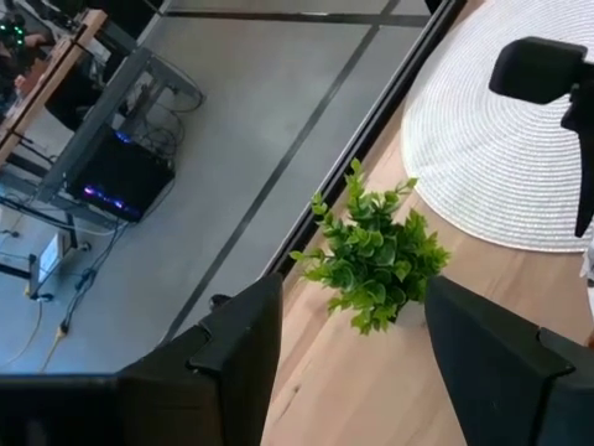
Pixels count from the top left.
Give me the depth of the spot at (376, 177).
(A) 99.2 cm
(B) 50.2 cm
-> B
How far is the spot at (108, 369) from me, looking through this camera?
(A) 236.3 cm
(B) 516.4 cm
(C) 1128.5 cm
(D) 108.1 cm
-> A
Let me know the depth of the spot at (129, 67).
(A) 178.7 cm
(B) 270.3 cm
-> B
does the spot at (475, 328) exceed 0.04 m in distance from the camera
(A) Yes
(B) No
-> A
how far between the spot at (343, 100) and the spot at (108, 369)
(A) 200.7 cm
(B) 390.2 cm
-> A
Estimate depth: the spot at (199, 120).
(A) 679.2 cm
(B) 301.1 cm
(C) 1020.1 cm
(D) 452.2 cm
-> B
